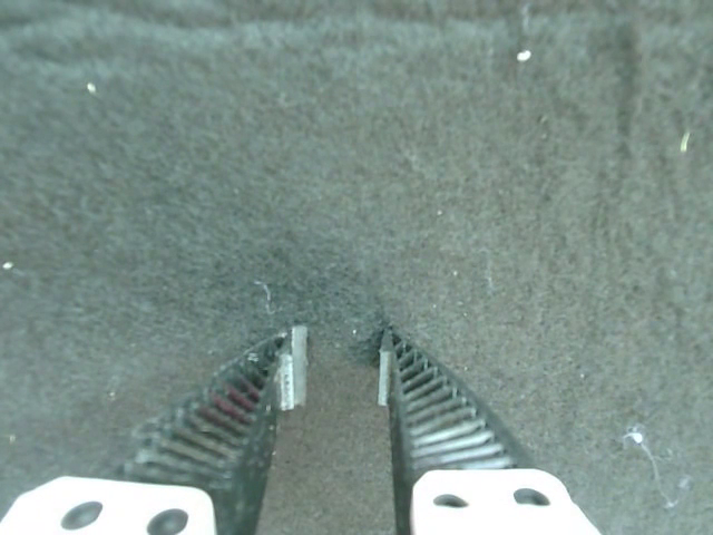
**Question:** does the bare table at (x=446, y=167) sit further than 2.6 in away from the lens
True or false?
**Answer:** True

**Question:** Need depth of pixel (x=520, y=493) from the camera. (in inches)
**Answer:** 3.1 in or so.

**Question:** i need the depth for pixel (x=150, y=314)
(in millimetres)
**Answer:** Pixel (x=150, y=314) sits about 144 mm away.

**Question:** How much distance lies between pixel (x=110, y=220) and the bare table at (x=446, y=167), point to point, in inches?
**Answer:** Somewhere around 3.8 in.

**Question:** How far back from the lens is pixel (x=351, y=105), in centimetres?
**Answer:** Looks like 14.1 cm.

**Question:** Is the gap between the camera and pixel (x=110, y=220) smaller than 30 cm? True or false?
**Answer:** True

